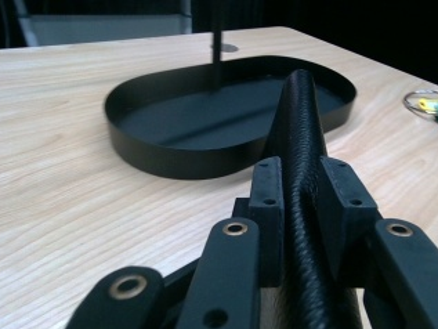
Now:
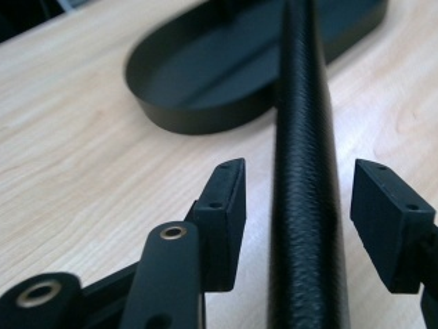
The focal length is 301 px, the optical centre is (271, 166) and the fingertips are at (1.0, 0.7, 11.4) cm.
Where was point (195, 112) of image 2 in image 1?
[173, 152]
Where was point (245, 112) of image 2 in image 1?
[221, 166]
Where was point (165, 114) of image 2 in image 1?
[139, 148]
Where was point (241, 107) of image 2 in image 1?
[220, 159]
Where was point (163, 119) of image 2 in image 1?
[134, 154]
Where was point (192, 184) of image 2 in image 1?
[152, 223]
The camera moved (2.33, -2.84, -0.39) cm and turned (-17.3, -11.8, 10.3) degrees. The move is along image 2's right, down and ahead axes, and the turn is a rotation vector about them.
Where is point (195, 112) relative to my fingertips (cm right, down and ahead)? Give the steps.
In image 1: (173, 152)
Lens distortion: small
Without the rotation = (173, 152) rotated by (17.3, 11.8, -10.3) degrees = (226, 73)
Disparity in y = 73 - 112 = -39 px
Pixels from centre = 73 - 166 = -93 px
Depth = (focal length × move down - pixels from centre × move ahead) / disparity = (301 × (-2.84) - (-93) × (-0.39)) / (-39) = (-854.84 - 36.27) / (-39) = -891.11 / (-39) = 22.8 cm
Right of the camera = (x - centre x) × depth / focal length = (195 - 271) × 22.8 / 301 = -5.8 cm
Down from the camera = (y - centre y) × depth / focal length = (112 - 166) × 22.8 / 301 = -4.1 cm
Offset = (right, down, depth) - fingertips = (-5.8, -4.1, 22.8) - (1.0, 0.7, 11.4) = (-6.8, -4.8, 11.4) cm
Between the fingers? no
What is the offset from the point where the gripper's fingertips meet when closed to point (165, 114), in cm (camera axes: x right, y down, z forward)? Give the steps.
In image 1: (139, 148)
Lens distortion: small
Without the rotation = (139, 148) rotated by (17.3, 11.8, -10.3) degrees = (194, 76)
Disparity in y = 76 - 114 = -38 px
Pixels from centre = 76 - 166 = -90 px
Depth = (focal length × move down - pixels from centre × move ahead) / disparity = (301 × (-2.84) - (-90) × (-0.39)) / (-38) = (-854.84 - 35.1) / (-38) = -889.94 / (-38) = 23.4 cm
Right of the camera = (x - centre x) × depth / focal length = (165 - 271) × 23.4 / 301 = -8.2 cm
Down from the camera = (y - centre y) × depth / focal length = (114 - 166) × 23.4 / 301 = -4.0 cm
Offset = (right, down, depth) - fingertips = (-8.2, -4.0, 23.4) - (1.0, 0.7, 11.4) = (-9.2, -4.7, 12.0) cm
Between the fingers? no
